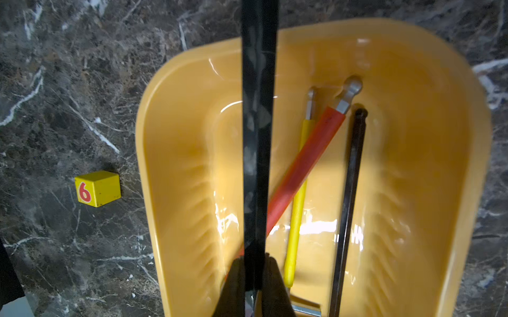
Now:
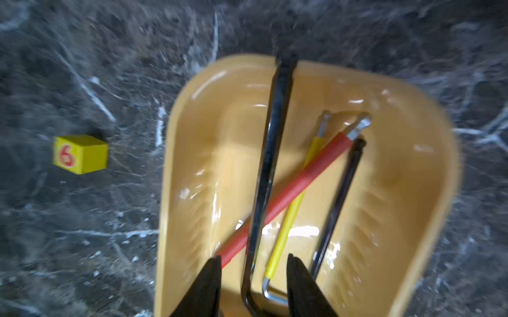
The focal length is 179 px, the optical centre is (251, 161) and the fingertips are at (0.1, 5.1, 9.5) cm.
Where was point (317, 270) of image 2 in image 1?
[342, 272]
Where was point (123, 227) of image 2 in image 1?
[146, 249]
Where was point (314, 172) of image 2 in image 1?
[310, 160]
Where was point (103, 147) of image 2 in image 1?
[115, 178]
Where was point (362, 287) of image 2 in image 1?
[399, 289]
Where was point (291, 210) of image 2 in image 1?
[296, 206]
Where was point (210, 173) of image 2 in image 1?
[205, 184]
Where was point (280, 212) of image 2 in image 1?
[284, 211]
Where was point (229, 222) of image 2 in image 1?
[236, 231]
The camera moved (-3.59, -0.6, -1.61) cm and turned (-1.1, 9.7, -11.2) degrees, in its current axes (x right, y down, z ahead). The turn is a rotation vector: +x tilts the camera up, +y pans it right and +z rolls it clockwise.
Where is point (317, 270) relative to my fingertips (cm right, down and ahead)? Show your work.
In image 1: (342, 272)
Lens distortion: small
Corrected for the turn = (342, 272) rotated by (1.1, -9.7, 11.2) degrees = (285, 273)
Parallax in x = 285 − 317 = -32 px
Pixels from centre = 285 − 251 = 34 px
Depth = (focal length × move right − pixels from centre × move ahead) / parallax = (179 × (-3.59) − 34 × (-1.61)) / (-32) = (-642.61 − (-54.74)) / (-32) = -587.87 / (-32) = 18.4 cm
Right of the camera ≈ 6.8 cm
Down from the camera ≈ 10.6 cm
From the fingertips = (right, down, depth) − fingertips = (6.8, 10.6, 18.4) − (0.1, 5.1, 9.5) = (6.7, 5.5, 8.9) cm
If I closed now, would that point be between the fingertips? no
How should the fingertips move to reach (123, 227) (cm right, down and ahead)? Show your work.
In image 1: (146, 249)
Lens distortion: small
Corrected for the turn = (146, 249) rotated by (1.1, -9.7, 11.2) degrees = (84, 228)
Parallax in x = 84 − 123 = -39 px
Pixels from centre = 84 − 251 = -167 px
Depth = (focal length × move right − pixels from centre × move ahead) / parallax = (179 × (-3.59) − (-167) × (-1.61)) / (-39) = (-642.61 − 268.87) / (-39) = -911.48 / (-39) = 23.4 cm
Right of the camera ≈ -16.7 cm
Down from the camera ≈ 8.1 cm
From the fingertips = (right, down, depth) − fingertips = (-16.7, 8.1, 23.4) − (0.1, 5.1, 9.5) = (-16.8, 3.0, 13.9) cm
If I closed now, would that point be between the fingertips? no
